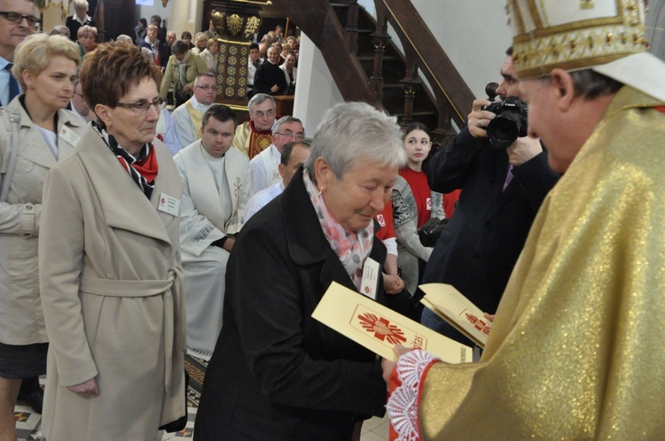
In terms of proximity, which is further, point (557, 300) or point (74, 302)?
point (74, 302)

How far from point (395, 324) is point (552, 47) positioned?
75 centimetres

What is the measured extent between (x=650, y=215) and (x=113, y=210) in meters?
1.74

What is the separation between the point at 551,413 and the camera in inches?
44.1

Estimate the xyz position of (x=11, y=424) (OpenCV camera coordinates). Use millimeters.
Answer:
(-1412, 898, 3068)

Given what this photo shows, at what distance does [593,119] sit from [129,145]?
5.76ft

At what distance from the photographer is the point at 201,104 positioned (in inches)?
276

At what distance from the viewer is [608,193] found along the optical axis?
1.13 metres

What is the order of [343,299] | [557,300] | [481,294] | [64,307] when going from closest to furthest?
[557,300]
[343,299]
[64,307]
[481,294]

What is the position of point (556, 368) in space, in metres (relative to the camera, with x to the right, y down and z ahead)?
(0.36, 0.24, 1.12)

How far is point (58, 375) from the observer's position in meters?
2.40

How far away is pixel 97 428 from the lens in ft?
7.90

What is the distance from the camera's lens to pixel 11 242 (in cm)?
297

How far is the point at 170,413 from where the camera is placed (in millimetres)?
2576

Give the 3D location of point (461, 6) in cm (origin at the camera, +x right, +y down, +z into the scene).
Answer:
(140, -232, 758)

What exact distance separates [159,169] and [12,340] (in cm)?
110

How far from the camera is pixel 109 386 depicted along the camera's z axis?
7.90 feet

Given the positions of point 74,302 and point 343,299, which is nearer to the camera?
point 343,299

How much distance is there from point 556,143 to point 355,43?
6.38m

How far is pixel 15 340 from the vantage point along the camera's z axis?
3.03 meters

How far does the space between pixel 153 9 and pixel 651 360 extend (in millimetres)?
23756

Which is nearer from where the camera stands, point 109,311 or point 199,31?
point 109,311

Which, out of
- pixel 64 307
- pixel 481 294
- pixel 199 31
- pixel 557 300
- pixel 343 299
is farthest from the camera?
pixel 199 31
